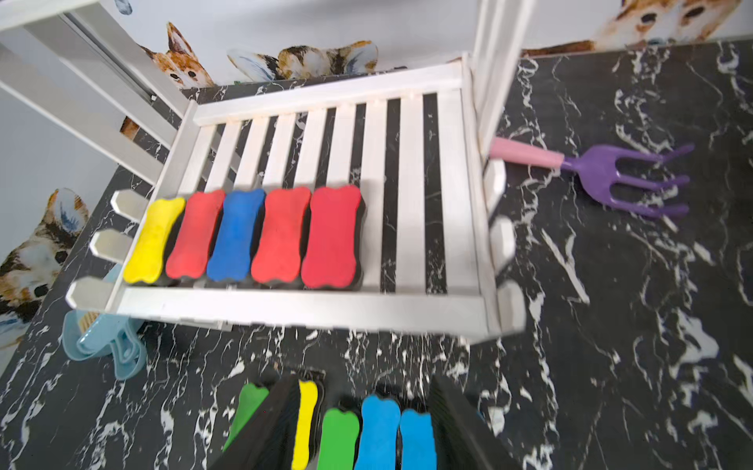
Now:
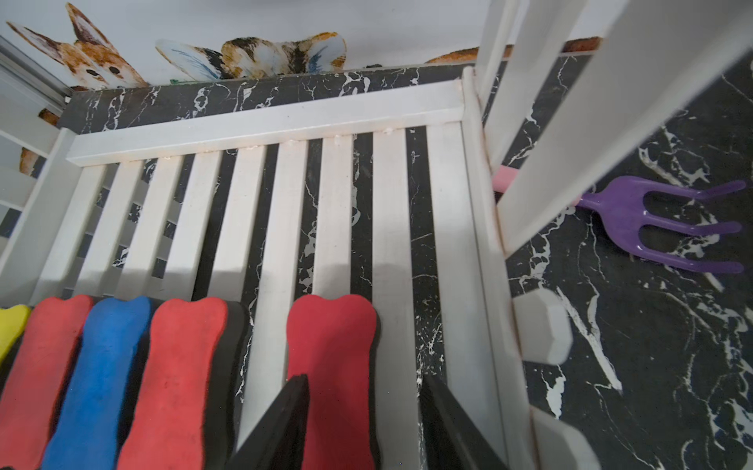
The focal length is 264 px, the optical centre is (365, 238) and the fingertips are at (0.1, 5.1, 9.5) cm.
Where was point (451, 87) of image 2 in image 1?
[455, 66]
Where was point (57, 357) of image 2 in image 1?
[208, 220]
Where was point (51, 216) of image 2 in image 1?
[185, 155]
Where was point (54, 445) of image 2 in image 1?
[212, 261]
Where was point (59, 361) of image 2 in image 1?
[210, 222]
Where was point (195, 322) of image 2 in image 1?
[292, 199]
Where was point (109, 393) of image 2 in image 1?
[242, 235]
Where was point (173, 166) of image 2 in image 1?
[263, 123]
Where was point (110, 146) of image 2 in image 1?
[223, 110]
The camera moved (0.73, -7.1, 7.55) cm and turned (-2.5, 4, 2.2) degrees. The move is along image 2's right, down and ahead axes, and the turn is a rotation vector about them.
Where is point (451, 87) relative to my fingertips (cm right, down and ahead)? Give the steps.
Match in image 1: (455, 66)
Lens distortion: small, but non-square pixels can throw off triangulation
Estimated depth ≈ 15.2 cm
Right of the camera ≈ 5.0 cm
Down from the camera ≈ -8.1 cm
From the fingertips = (right, down, depth) − fingertips = (5.0, -8.1, 15.2) − (0.1, 5.1, 9.5) = (4.9, -13.2, 5.7) cm
Would the fingertips close on that exact spot? no
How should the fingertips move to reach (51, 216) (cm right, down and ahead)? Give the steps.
Match in image 1: (185, 155)
Lens distortion: small
Without the rotation = (185, 155) rotated by (2.5, -4, -2.2) degrees = (150, 145)
Shift in x = 150 − 51 = 99 px
Pixels from centre = 150 − 365 = -215 px
Depth = (focal length × move right − pixels from centre × move ahead) / shift = (264 × 0.73 − (-215) × 7.55) / 99 = (192.72 − (-1623.25)) / 99 = 1815.97 / 99 = 18.3 cm
Right of the camera = (x − centre x) × depth / focal length = (51 − 365) × 18.3 / 264 = -21.8 cm
Down from the camera = (y − centre y) × depth / focal length = (216 − 238) × 18.3 / 264 = -1.5 cm
From the fingertips = (right, down, depth) − fingertips = (-21.8, -1.5, 18.3) − (0.1, 5.1, 9.5) = (-21.9, -6.6, 8.8) cm
Would the fingertips close on that exact spot? no
